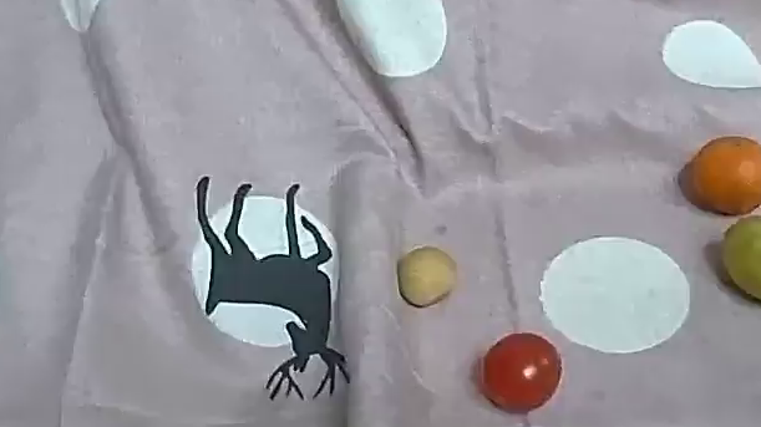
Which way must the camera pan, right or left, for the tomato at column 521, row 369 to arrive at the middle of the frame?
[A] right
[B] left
[A] right
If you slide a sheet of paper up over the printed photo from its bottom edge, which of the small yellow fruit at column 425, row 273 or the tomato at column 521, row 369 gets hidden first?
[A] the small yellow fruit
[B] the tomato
[B] the tomato
